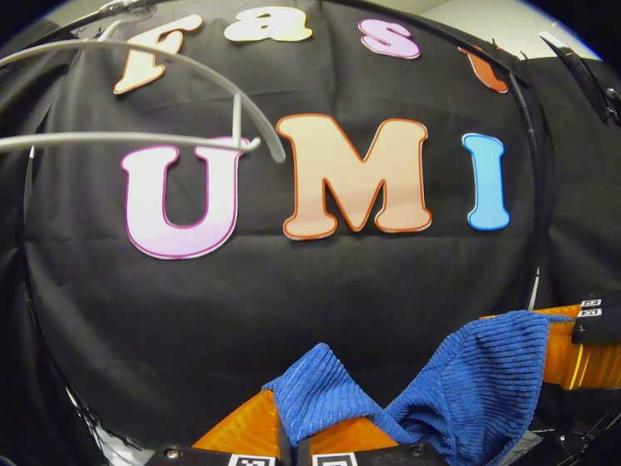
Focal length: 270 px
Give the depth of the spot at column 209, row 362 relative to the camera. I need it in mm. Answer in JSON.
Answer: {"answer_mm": 503}
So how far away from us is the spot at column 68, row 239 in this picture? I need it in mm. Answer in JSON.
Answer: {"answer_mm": 461}
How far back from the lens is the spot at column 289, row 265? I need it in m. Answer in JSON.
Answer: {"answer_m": 0.531}
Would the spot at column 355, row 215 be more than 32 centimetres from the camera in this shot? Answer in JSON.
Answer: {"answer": true}
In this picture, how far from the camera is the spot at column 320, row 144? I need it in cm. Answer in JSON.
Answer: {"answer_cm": 53.8}
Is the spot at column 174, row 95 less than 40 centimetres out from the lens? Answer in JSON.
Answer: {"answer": false}
